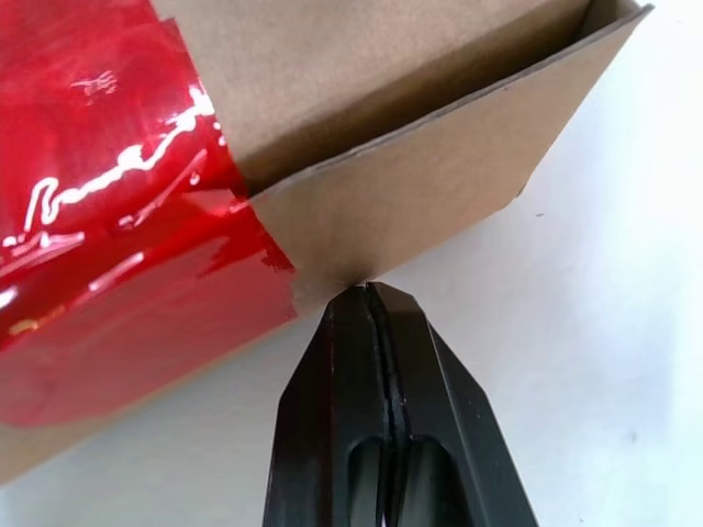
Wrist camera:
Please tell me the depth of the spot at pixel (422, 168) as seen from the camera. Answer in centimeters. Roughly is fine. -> About 6 cm
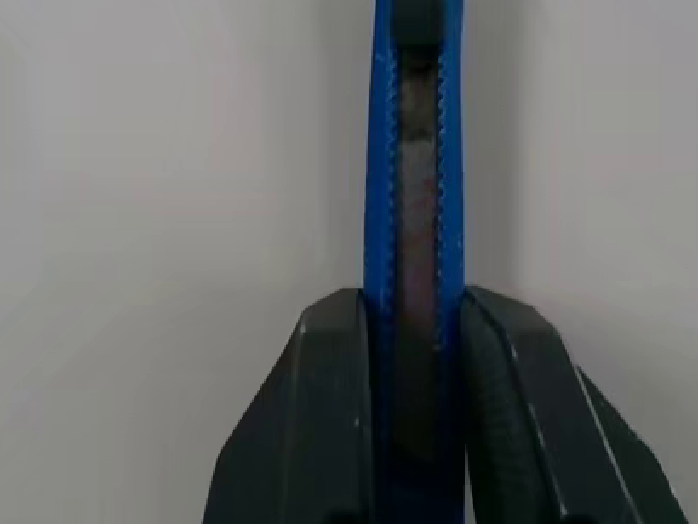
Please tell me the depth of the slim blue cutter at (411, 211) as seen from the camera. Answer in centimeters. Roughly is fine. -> About 9 cm
